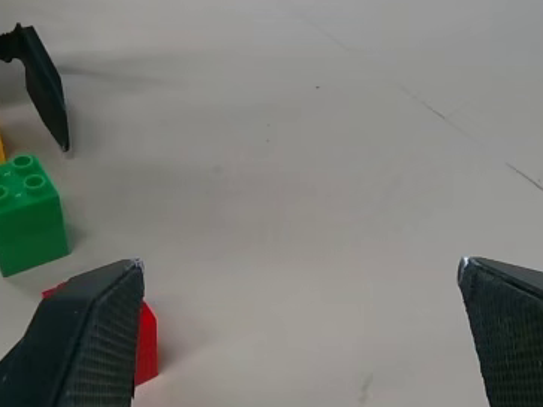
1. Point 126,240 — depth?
27.2 cm
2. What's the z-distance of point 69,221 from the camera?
27.7 cm
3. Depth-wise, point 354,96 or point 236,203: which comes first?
Point 236,203
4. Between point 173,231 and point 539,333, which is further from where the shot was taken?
Point 173,231
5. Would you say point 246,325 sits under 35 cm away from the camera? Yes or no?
Yes
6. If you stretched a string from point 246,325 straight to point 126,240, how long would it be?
7.2 cm
